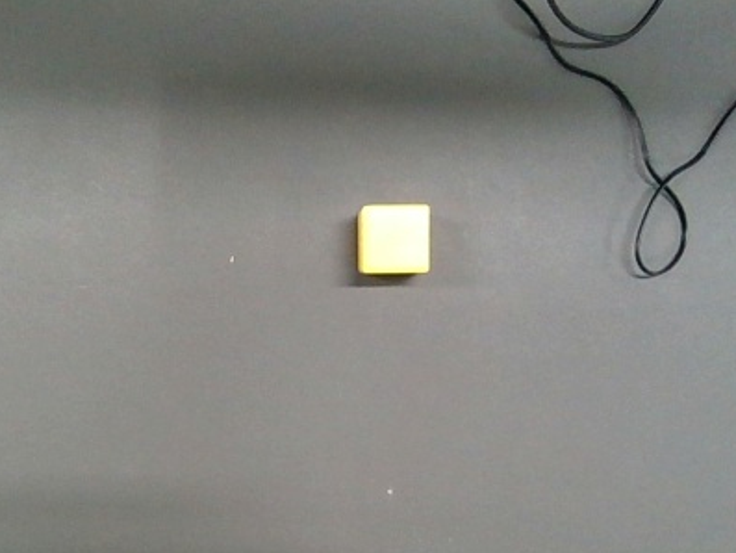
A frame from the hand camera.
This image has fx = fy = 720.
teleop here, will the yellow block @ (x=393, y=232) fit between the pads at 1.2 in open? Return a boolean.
False
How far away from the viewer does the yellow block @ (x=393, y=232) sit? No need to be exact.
54 cm.
